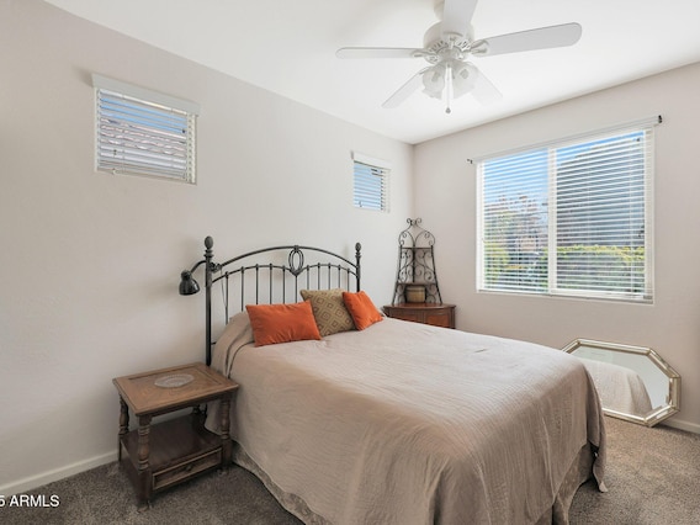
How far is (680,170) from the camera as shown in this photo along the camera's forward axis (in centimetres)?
254

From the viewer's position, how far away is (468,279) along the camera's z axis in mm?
3886

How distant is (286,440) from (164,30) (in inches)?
102

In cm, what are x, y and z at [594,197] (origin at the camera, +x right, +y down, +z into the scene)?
(216, -57, 300)

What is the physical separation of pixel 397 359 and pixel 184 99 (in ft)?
7.74

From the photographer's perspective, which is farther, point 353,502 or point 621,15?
point 621,15

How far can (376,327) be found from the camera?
2.97 m

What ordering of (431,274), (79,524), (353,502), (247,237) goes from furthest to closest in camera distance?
(431,274) → (247,237) → (79,524) → (353,502)

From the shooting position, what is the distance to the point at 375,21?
2.14m

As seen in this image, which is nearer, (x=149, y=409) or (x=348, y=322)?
(x=149, y=409)

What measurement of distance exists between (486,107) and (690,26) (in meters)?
1.46

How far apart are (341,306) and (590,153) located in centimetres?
258

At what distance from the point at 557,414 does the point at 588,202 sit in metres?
2.18

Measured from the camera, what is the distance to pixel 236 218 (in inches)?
113

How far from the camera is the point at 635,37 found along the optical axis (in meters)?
2.20

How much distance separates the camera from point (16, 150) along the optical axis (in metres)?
2.02

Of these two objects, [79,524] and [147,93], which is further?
[147,93]

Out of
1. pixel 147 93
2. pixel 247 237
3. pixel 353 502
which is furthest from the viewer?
pixel 247 237

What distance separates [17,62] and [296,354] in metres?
2.27

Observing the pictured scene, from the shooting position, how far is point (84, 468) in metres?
2.20

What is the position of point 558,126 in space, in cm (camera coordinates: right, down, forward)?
(195, -127, 318)

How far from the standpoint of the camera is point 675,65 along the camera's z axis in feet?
8.26

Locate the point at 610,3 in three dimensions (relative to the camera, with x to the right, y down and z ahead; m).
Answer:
(1.48, -1.47, 1.93)
